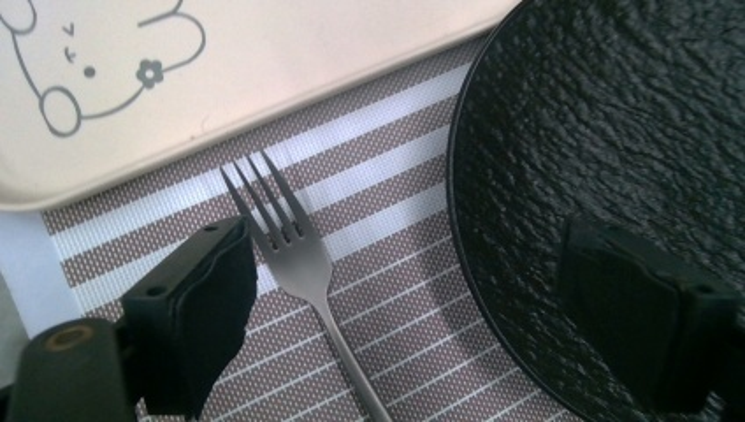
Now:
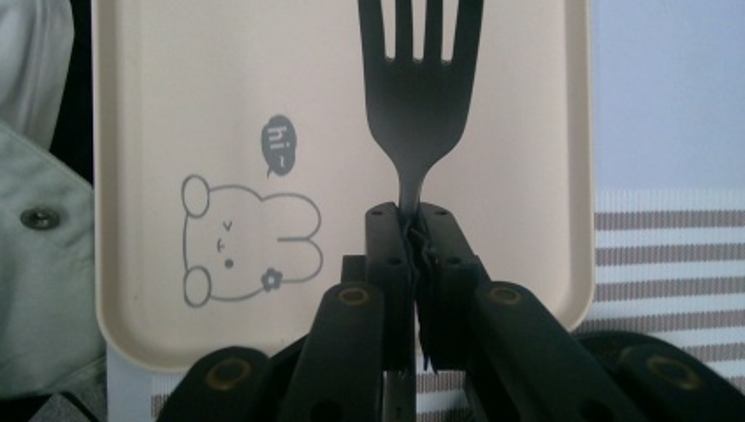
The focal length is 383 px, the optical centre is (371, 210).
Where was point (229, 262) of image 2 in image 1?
[89, 71]
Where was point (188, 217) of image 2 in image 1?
[15, 35]
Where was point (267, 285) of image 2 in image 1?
[148, 81]
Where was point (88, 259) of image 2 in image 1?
out of view
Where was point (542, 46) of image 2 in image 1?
out of view
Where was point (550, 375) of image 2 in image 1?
on the gripper
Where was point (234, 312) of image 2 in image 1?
[118, 124]
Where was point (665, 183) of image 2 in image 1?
out of view
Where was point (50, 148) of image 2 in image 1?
out of view
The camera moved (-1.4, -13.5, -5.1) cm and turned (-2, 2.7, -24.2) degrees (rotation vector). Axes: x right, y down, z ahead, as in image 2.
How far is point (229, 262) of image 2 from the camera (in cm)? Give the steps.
Same point in image 1: (89, 71)
Lens distortion: small
Without the rotation = (89, 71) rotated by (2, -2.7, 24.2) degrees = (145, -62)
Disparity in y = -62 - 262 = -324 px
Pixels from centre = -62 - 210 = -272 px
Depth = (focal length * move down - pixels from centre * move ahead) / disparity = (383 * (-13.5) - (-272) * (-5.1)) / (-324) = (-5170.5 - 1387.2) / (-324) = -6557.7 / (-324) = 20.2 cm
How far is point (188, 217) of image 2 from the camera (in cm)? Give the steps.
Same point in image 1: (15, 35)
Lens distortion: small
Without the rotation = (15, 35) rotated by (2, -2.7, 24.2) degrees = (86, -133)
Disparity in y = -133 - 217 = -350 px
Pixels from centre = -133 - 210 = -343 px
Depth = (focal length * move down - pixels from centre * move ahead) / disparity = (383 * (-13.5) - (-343) * (-5.1)) / (-350) = (-5170.5 - 1749.3) / (-350) = -6919.8 / (-350) = 19.8 cm
